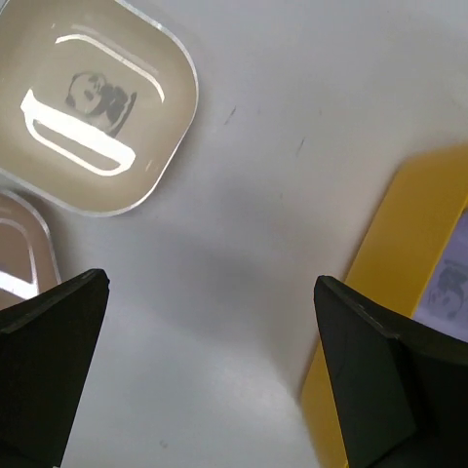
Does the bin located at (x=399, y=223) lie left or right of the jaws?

right

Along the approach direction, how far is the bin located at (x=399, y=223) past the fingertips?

10.7 centimetres

